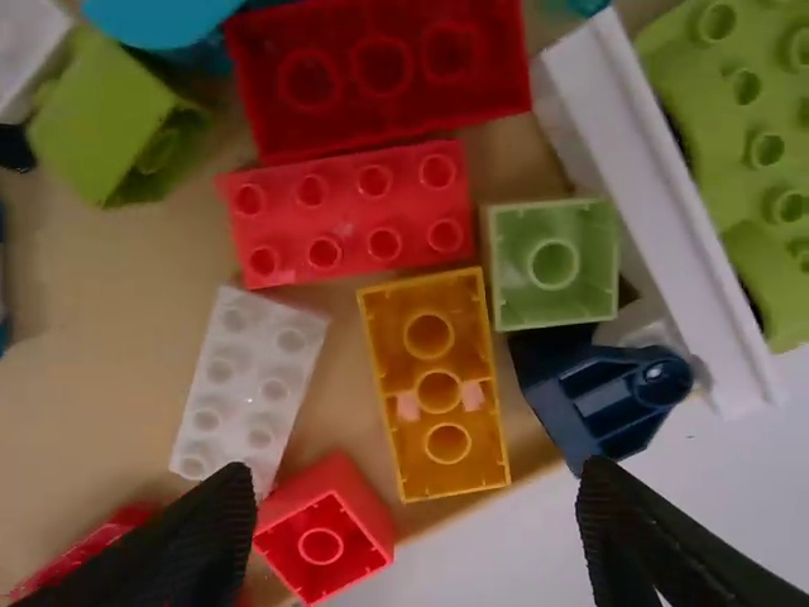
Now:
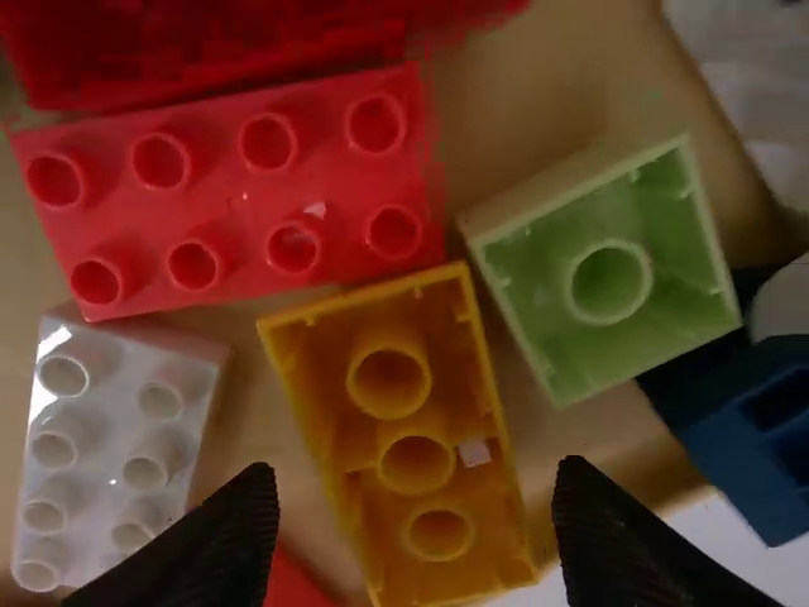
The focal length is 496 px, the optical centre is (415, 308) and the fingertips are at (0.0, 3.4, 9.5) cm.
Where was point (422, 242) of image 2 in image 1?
[461, 244]
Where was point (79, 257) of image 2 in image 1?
[256, 245]
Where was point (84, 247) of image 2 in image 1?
[259, 239]
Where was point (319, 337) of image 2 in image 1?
[389, 305]
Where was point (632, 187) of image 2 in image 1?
[579, 216]
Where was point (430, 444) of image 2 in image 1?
[448, 379]
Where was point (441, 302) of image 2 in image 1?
[464, 289]
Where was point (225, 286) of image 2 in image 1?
[341, 266]
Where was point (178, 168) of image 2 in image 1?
[321, 194]
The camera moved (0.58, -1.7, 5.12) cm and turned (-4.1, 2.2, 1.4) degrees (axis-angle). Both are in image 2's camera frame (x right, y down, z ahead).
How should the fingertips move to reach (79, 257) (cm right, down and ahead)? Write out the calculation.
Match in image 1: (256, 245)
Lens distortion: small
Without the rotation = (256, 245) rotated by (4.1, -2.2, -1.4) degrees = (231, 212)
Shift in x = 231 - 79 = 152 px
Pixels from centre = 231 - 415 = -184 px
Depth = (focal length × move right - pixels from centre × move ahead) / shift = (496 × 0.58 - (-184) × 5.12) / 152 = (287.68 - (-942.08)) / 152 = 1229.76 / 152 = 8.1 cm
Right of the camera = (x - centre x) × depth / focal length = (79 - 415) × 8.1 / 496 = -5.5 cm
Down from the camera = (y - centre y) × depth / focal length = (257 - 308) × 8.1 / 496 = -0.8 cm
Offset = (right, down, depth) - fingertips = (-5.5, -0.8, 8.1) - (0.0, 3.4, 9.5) = (-5.5, -4.2, -1.4) cm
Between the fingers? no
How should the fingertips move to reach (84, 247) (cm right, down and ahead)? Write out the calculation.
Match in image 1: (259, 239)
Lens distortion: small
Without the rotation = (259, 239) rotated by (4.1, -2.2, -1.4) degrees = (234, 205)
Shift in x = 234 - 84 = 150 px
Pixels from centre = 234 - 415 = -181 px
Depth = (focal length × move right - pixels from centre × move ahead) / shift = (496 × 0.58 - (-181) × 5.12) / 150 = (287.68 - (-926.72)) / 150 = 1214.4 / 150 = 8.1 cm
Right of the camera = (x - centre x) × depth / focal length = (84 - 415) × 8.1 / 496 = -5.4 cm
Down from the camera = (y - centre y) × depth / focal length = (247 - 308) × 8.1 / 496 = -1.0 cm
Offset = (right, down, depth) - fingertips = (-5.4, -1.0, 8.1) - (0.0, 3.4, 9.5) = (-5.4, -4.4, -1.4) cm
Between the fingers? no
